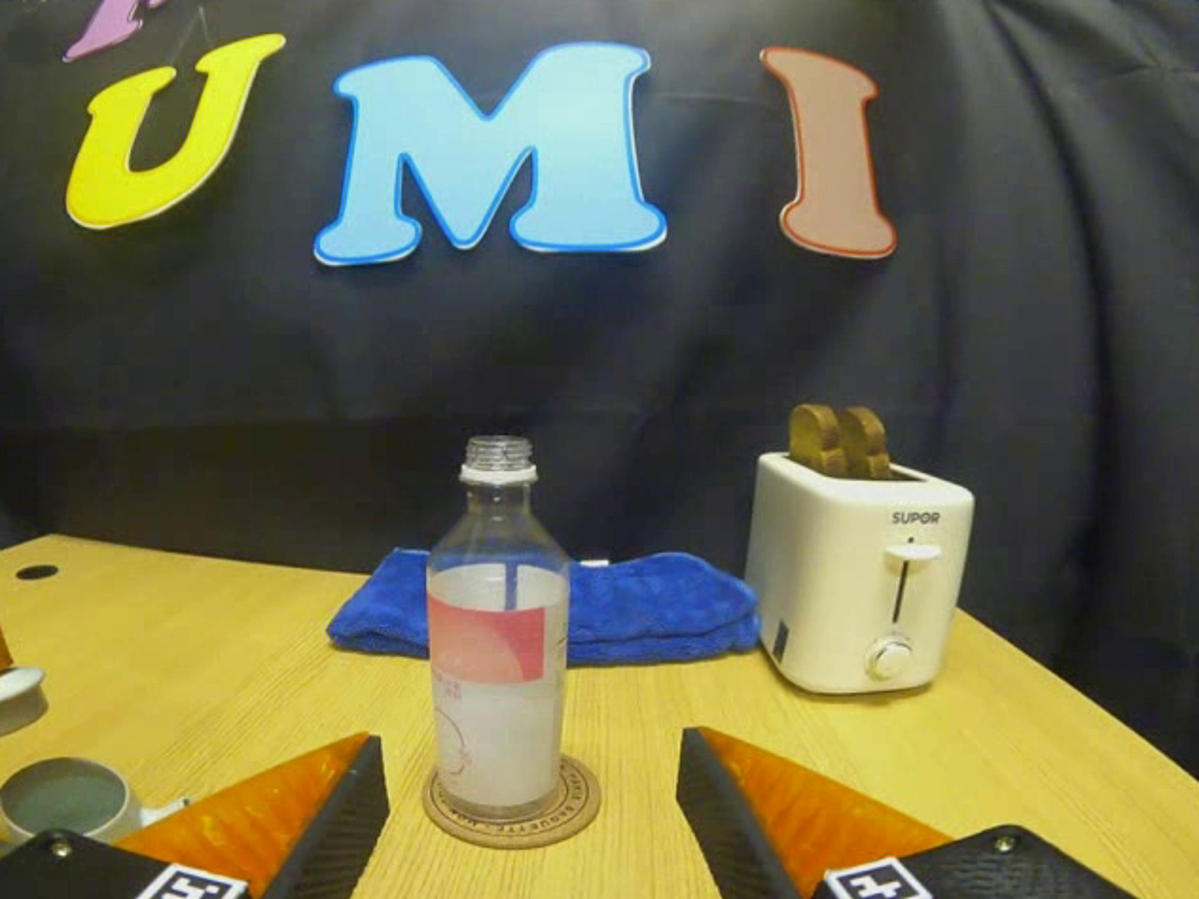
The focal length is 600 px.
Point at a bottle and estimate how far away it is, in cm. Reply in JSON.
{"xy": [499, 652], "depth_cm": 21.2}
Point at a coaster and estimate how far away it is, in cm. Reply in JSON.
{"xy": [519, 831], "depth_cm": 22.9}
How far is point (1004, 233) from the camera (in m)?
0.46
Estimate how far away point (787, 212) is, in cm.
52.1
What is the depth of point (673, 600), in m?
0.47
